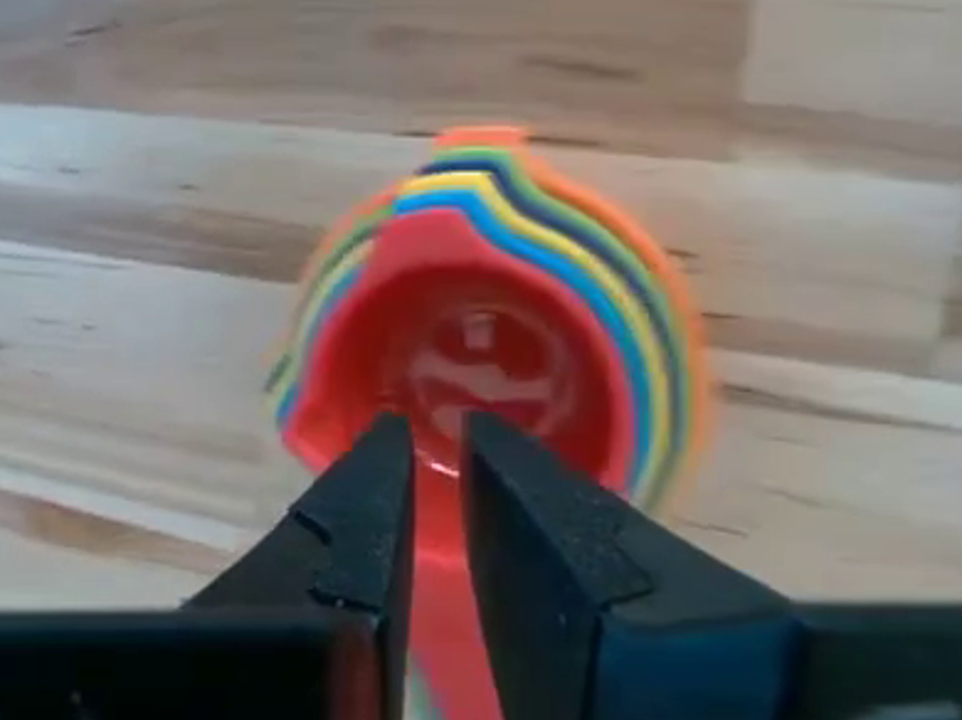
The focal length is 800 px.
camera-to-red cup @ 472,378 distance	6 in
